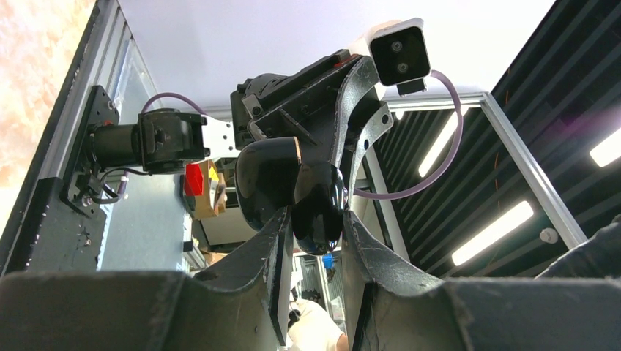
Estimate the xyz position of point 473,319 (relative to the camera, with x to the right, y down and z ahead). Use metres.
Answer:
(0.016, 0.015, 0.032)

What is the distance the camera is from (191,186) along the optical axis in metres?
0.943

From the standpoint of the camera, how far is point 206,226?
14.118 ft

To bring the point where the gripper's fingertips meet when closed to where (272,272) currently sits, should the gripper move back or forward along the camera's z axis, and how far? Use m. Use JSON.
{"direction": "back", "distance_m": 0.066}

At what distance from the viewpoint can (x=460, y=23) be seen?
74.0cm

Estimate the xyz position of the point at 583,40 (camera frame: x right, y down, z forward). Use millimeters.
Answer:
(1629, -823, 1906)

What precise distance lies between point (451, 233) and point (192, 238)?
301.1 cm

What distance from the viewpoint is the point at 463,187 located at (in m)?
3.050

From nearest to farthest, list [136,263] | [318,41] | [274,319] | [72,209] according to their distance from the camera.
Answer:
[274,319] < [72,209] < [136,263] < [318,41]

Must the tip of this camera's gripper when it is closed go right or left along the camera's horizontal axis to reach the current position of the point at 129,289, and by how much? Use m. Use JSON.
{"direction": "left", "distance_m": 0.019}

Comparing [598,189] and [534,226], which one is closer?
[598,189]

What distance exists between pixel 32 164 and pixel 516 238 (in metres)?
3.019

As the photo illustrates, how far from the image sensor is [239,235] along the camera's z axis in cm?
444.0

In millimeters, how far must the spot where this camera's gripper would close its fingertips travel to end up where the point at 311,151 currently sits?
51

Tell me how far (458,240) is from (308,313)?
2596 mm

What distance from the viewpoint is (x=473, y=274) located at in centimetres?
314.0

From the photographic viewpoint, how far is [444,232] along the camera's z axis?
3.434 m

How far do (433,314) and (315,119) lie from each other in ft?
0.608

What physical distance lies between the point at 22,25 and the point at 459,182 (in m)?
3.278

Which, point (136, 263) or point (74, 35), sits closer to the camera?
point (74, 35)

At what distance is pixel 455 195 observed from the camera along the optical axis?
3.180 m

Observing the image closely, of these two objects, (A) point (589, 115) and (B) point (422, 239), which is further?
(B) point (422, 239)

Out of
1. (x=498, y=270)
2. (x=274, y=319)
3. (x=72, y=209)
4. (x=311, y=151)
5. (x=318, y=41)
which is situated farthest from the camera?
(x=498, y=270)

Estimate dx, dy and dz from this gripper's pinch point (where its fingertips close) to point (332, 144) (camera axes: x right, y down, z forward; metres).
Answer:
(0.009, -0.037, 0.032)

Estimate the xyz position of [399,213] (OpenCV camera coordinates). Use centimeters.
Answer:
(115.3, 51.8, 435.5)

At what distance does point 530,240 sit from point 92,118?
2.941 metres

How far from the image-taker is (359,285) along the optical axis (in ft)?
0.258
